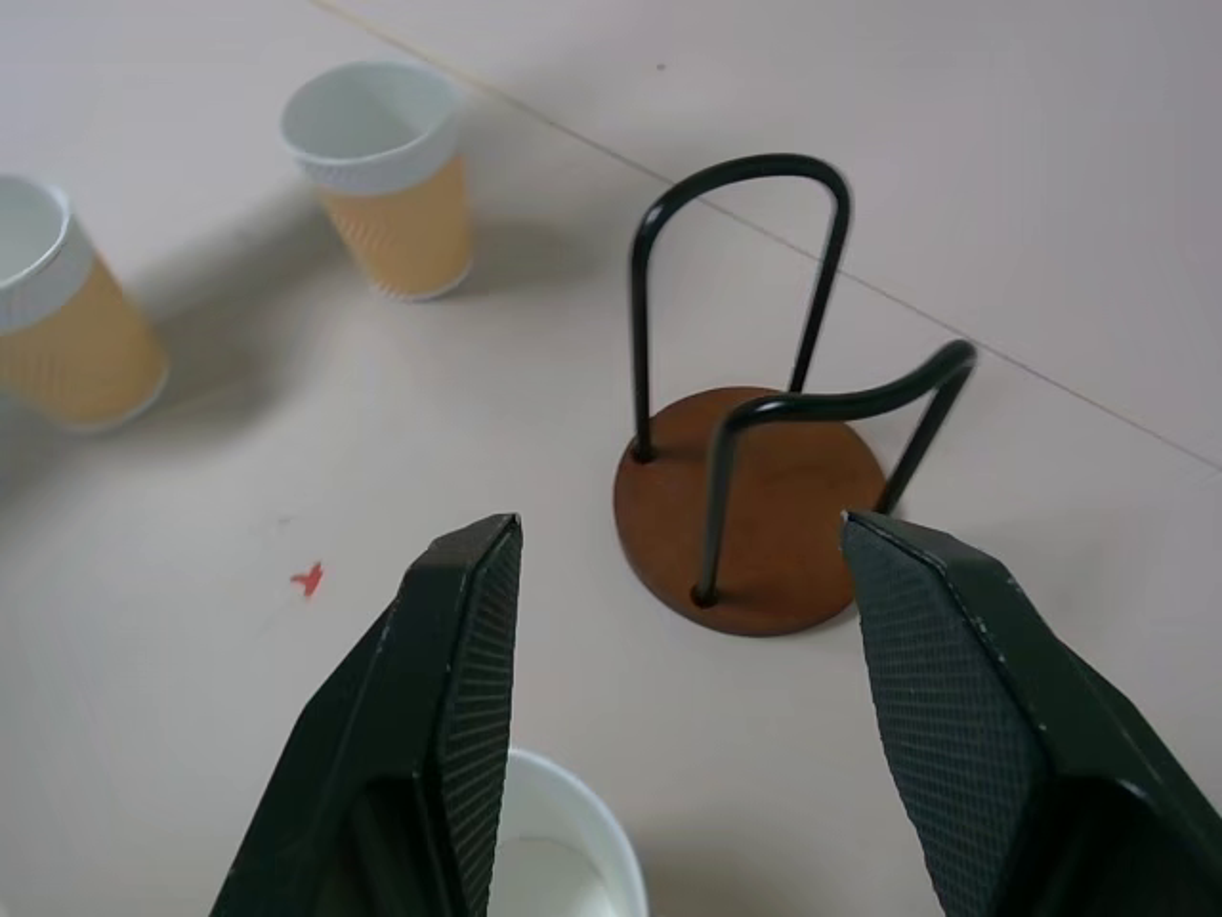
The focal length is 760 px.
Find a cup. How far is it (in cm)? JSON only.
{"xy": [367, 128], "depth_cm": 33.5}
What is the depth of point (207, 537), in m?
0.299
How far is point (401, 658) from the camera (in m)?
0.068
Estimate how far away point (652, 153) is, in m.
0.409
